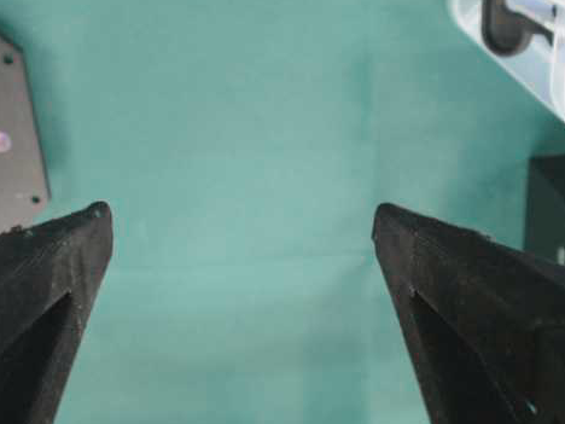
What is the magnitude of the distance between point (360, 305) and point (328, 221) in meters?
0.06

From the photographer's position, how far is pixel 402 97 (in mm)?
426

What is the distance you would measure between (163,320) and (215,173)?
105mm

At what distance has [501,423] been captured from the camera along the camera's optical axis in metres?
0.13

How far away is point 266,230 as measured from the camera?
0.46 m

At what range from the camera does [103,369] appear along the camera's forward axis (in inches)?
19.29

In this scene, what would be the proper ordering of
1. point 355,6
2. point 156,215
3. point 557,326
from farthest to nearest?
1. point 156,215
2. point 355,6
3. point 557,326

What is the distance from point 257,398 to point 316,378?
0.04 meters

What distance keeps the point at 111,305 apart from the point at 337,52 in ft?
0.67

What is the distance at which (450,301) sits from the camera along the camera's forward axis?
12.0 centimetres

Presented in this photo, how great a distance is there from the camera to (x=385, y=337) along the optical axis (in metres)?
0.50

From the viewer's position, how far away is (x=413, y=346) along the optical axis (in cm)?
14.3

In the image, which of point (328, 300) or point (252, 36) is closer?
point (252, 36)

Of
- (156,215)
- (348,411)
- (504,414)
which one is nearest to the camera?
(504,414)

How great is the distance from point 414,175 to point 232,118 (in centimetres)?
11.1

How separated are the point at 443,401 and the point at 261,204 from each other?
322mm

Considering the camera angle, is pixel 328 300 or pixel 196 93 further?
pixel 328 300

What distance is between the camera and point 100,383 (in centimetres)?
49.5

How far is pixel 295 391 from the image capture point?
51.1 cm

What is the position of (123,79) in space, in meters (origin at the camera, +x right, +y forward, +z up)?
(-0.085, 0.407, 0.071)

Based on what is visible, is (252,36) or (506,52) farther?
(252,36)

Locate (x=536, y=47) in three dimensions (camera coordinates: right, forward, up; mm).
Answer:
(100, 308, 65)

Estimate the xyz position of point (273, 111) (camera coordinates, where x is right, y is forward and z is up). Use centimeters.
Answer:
(-0.5, 42.2, 5.5)
